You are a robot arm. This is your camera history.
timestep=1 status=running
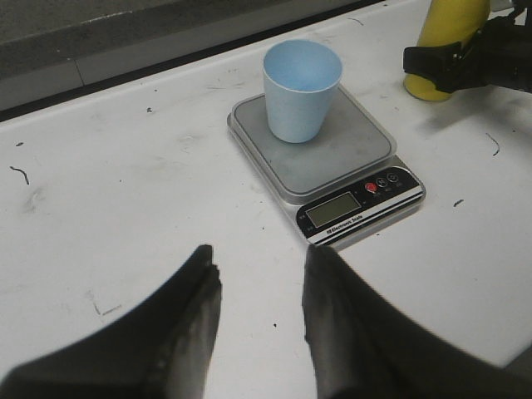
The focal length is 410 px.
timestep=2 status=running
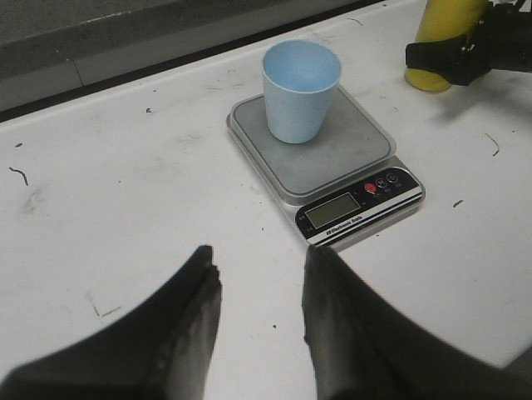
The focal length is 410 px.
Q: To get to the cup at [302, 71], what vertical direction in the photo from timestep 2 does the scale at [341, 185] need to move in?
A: Up.
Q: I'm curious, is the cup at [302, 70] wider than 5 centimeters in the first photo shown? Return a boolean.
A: True
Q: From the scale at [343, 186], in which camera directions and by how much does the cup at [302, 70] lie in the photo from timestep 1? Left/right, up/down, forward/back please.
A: Left by 4.2 centimeters; up by 12.0 centimeters; back by 0.1 centimeters.
